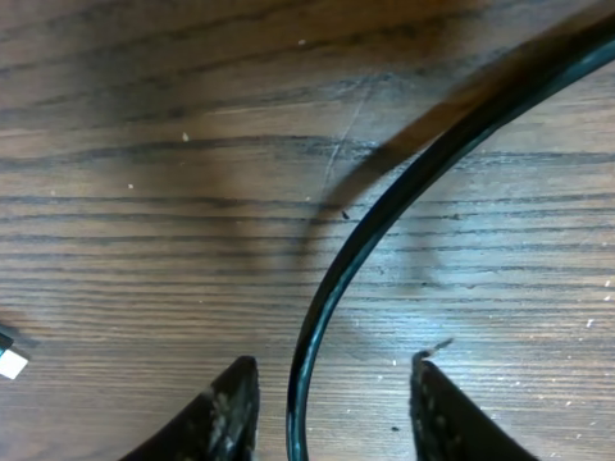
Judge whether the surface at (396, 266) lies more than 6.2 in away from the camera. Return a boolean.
False
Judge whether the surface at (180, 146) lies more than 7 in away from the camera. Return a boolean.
False
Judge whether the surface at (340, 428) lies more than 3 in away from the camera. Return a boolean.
True
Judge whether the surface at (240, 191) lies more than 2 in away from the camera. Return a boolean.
True
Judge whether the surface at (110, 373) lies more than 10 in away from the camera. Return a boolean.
False
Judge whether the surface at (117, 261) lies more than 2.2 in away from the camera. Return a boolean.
True
